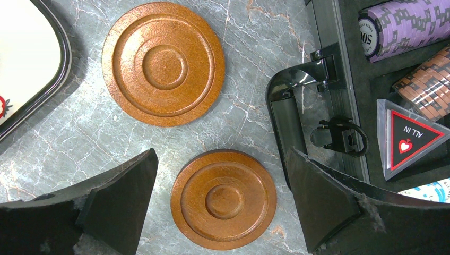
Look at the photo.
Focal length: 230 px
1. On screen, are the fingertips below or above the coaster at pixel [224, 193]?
Above
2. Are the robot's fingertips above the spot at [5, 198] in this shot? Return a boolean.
True
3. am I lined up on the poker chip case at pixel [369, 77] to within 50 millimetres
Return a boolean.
False
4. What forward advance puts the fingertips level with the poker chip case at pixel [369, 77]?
Approx. 62 millimetres
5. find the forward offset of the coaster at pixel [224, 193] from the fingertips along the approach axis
Approx. 16 millimetres
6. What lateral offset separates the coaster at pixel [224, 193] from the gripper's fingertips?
Right: 2 millimetres
